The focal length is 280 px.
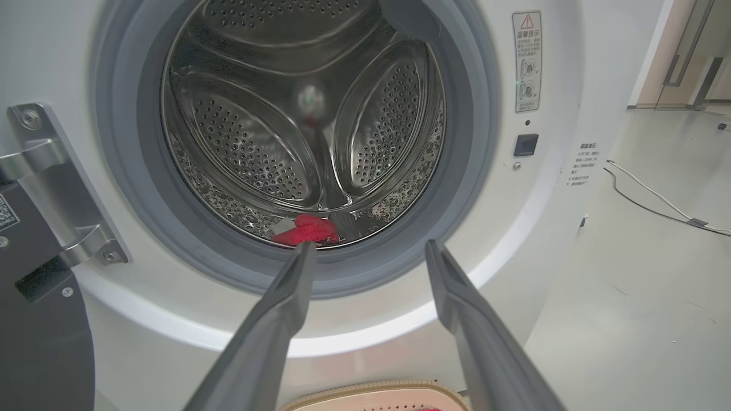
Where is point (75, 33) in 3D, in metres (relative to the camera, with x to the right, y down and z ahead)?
(-0.171, -0.108, 0.149)

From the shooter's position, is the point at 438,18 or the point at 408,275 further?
the point at 408,275

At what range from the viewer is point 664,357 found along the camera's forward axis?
2.113 feet

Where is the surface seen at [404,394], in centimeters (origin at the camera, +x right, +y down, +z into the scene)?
(5.1, 24.5, 37.9)

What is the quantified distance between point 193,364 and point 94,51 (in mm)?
309

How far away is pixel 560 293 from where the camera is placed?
0.781 m

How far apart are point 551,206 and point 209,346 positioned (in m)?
0.380

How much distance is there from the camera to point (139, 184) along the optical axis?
20.8cm

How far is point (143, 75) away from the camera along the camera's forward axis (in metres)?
0.185

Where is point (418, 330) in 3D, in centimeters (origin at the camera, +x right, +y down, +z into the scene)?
(6.2, 13.7, 33.7)

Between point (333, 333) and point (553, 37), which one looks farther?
point (333, 333)

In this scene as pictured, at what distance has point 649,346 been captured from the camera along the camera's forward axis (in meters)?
0.668

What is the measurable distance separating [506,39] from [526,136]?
0.083 m

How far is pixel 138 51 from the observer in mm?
175

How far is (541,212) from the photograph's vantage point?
10.87 inches

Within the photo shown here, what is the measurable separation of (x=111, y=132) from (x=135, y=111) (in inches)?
0.86

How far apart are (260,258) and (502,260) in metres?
0.263

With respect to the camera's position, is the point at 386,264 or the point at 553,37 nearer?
the point at 553,37

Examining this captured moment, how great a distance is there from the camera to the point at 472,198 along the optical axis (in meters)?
0.287

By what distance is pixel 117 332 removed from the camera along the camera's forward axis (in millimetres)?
266

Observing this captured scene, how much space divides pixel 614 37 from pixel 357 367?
16.35 inches
